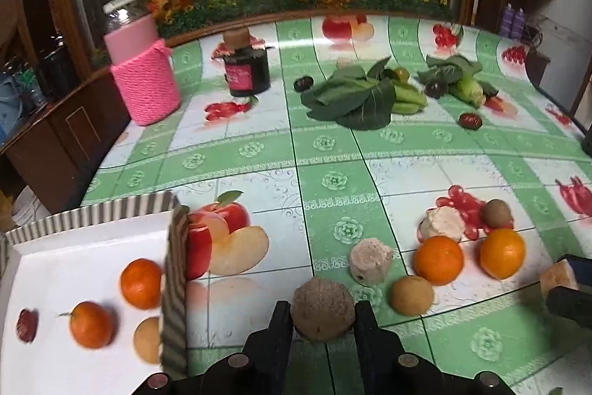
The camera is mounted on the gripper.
To grasp the round brown fruit seen at [323, 309], the gripper must open about 2.6 cm.
Comparing the pink-sleeved jar seen at [143, 67] and the tan fruit seen at [147, 339], the more distant object is the pink-sleeved jar.
The z-distance from the camera to the round brown fruit seen at [323, 309] is 10.8 cm.
The tan fruit seen at [147, 339] and the round brown fruit seen at [323, 309] are 9.6 cm apart.
Relative to the camera, the dark jar seen at [246, 67] sits at a depth of 27.2 cm.
